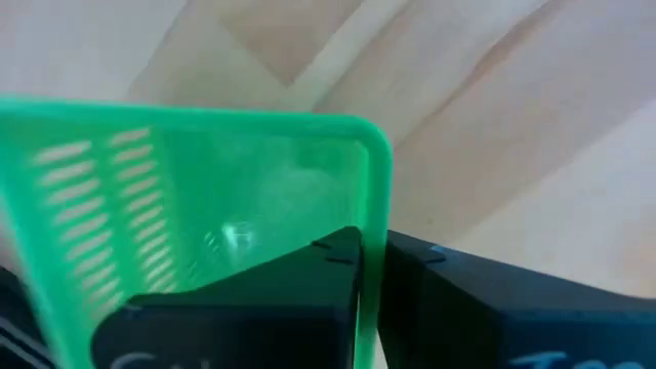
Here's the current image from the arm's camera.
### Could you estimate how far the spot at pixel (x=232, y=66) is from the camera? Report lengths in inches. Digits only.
5

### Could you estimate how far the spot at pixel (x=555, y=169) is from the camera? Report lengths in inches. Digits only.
5

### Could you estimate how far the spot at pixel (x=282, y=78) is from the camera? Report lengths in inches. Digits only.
5

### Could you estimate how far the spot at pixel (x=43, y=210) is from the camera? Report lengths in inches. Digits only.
5

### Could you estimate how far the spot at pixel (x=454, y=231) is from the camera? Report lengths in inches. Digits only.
6

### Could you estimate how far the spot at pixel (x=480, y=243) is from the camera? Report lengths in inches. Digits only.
6

